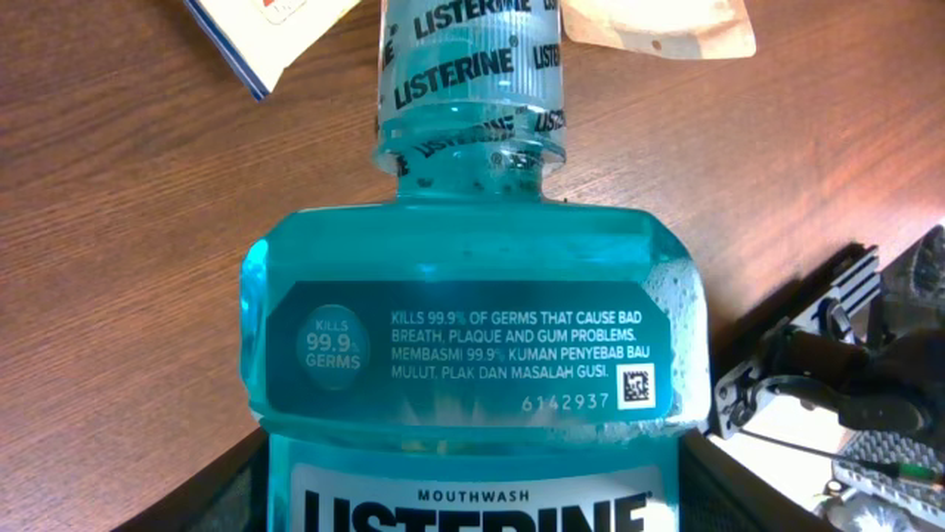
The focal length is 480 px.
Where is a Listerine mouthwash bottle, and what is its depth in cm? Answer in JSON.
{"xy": [477, 356], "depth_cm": 6.4}
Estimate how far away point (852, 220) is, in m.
0.535
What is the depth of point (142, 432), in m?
0.242
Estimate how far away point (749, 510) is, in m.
0.058
